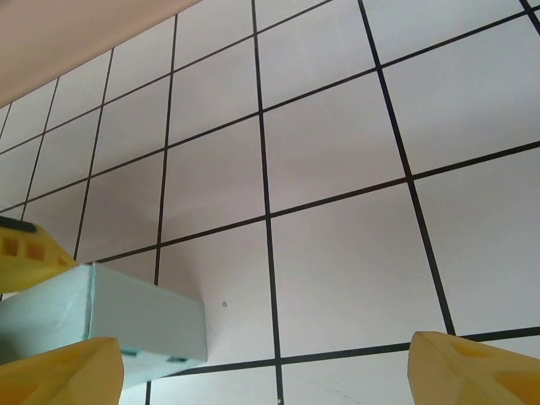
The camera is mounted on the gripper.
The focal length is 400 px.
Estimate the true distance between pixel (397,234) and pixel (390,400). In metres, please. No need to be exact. 0.09
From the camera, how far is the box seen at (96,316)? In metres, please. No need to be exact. 0.19
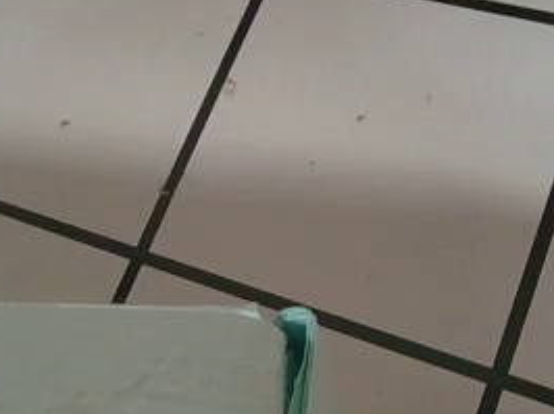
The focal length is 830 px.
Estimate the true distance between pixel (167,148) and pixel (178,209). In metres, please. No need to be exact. 0.02
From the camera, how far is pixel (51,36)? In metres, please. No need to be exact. 0.26
